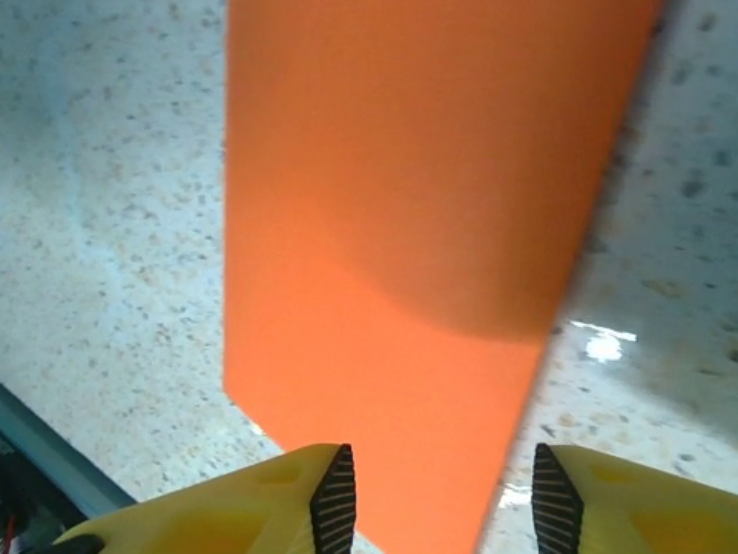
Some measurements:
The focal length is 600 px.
* **hand move to the sheet at pixel x=433, y=183:** left: 0.2 cm, then up: 3.3 cm, then forward: 4.1 cm
